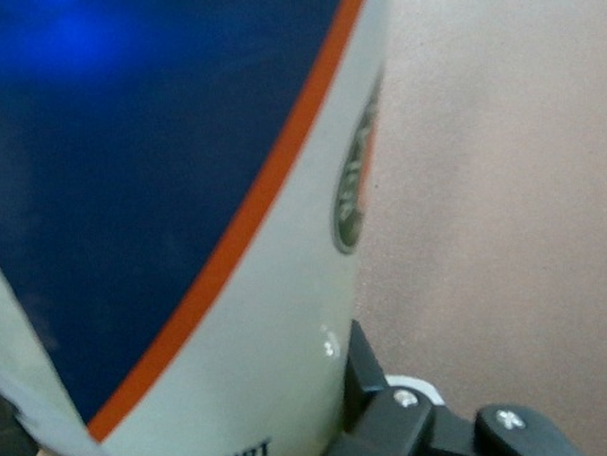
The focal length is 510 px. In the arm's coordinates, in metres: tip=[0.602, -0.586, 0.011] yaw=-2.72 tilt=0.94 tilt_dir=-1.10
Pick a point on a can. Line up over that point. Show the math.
Can: at (99, 75)
Where the gripper would land: (210, 374)
Offset right in the picture ~ 0.007 m (as if seen from straight overhead; perspective puts the point's pixel left of the landing spot)
Offset up in the picture ~ -0.034 m (as if seen from straight overhead; perspective puts the point's pixel above the landing spot)
Picture right, in the arm's axes = (cos(yaw), sin(yaw)) = (cos(-2.72), sin(-2.72)) = (-0.912, -0.409)
Picture up, in the arm's axes = (-sin(yaw), cos(yaw)) = (0.409, -0.912)
Move = offset right * picture right + offset up * picture up = 0.007 * (-0.912, -0.409) + (-0.034) * (0.409, -0.912) = (-0.020, 0.028) m
Goal = tip + move = (0.602, -0.586) + (-0.020, 0.028) = (0.582, -0.558) m
Length of the move = sqrt((-0.020)**2 + 0.028**2) = 0.034 m
Already lined up (within 0.02 m)? 0.034 >= 0.02, so no
